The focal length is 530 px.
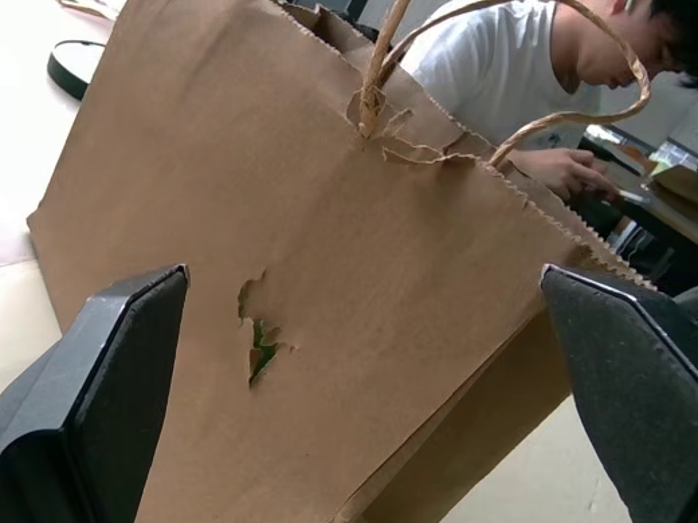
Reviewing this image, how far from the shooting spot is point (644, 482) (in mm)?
75

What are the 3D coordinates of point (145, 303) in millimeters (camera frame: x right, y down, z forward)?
(-31, 7, 80)

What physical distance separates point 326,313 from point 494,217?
0.05m

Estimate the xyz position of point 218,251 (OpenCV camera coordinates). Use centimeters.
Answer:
(-4.4, -0.3, 17.7)

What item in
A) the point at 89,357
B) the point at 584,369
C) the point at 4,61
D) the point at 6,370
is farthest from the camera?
the point at 4,61

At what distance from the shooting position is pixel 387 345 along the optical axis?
14.2 cm

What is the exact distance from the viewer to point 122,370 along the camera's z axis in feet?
0.23

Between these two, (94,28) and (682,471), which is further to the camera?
(94,28)

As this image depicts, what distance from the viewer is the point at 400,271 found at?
0.468 ft

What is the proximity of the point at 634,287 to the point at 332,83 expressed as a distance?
108mm

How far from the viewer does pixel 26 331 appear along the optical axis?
21.8 centimetres

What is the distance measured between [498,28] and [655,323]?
3.019ft

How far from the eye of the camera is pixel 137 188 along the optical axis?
20.5 cm

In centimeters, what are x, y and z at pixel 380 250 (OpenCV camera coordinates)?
(0.9, -0.3, 14.6)

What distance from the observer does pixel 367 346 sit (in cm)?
14.5

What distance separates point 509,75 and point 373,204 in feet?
2.76

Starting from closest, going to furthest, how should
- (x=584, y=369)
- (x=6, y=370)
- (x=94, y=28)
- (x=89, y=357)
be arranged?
(x=89, y=357)
(x=584, y=369)
(x=6, y=370)
(x=94, y=28)

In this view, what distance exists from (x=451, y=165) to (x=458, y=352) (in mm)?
48

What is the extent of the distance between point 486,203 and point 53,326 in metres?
0.20

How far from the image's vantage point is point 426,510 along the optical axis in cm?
16.5

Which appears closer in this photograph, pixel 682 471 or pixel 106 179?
pixel 682 471

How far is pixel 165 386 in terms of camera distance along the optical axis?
88mm

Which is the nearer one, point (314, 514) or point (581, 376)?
point (581, 376)
